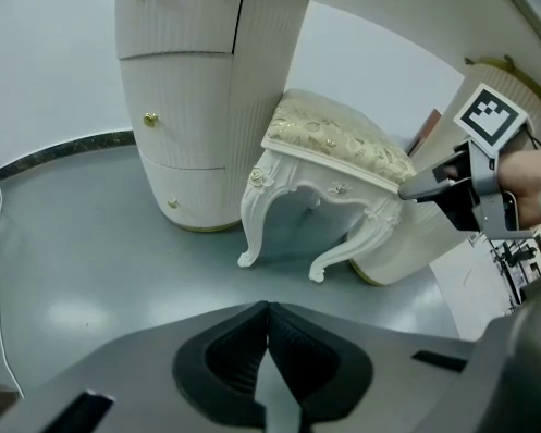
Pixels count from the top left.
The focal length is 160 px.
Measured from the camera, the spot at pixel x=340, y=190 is 23.7 centimeters away.
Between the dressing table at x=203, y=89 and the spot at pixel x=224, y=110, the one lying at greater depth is the spot at pixel x=224, y=110.
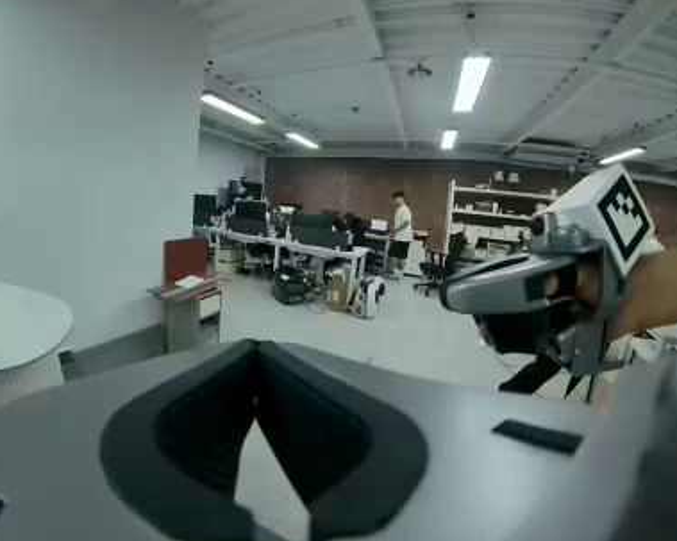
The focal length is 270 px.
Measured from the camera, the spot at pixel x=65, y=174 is 85.6 centimeters away.
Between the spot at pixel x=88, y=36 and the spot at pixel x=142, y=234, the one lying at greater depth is the spot at pixel x=142, y=234.
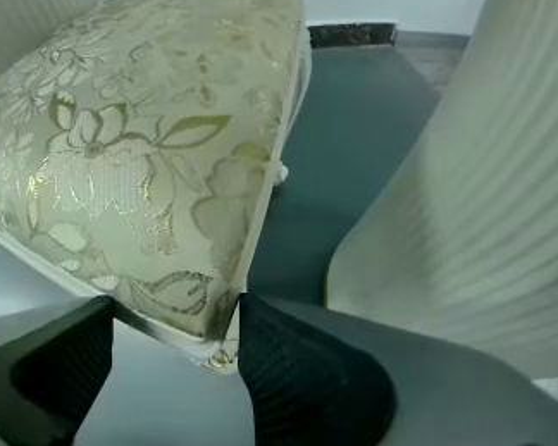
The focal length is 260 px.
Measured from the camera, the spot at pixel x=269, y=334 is 9.0 centimeters away.
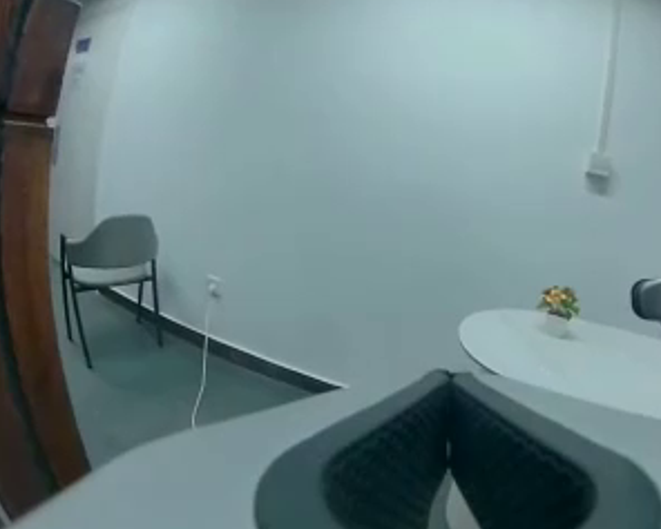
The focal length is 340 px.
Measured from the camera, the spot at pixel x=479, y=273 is 128.5 centimeters away.
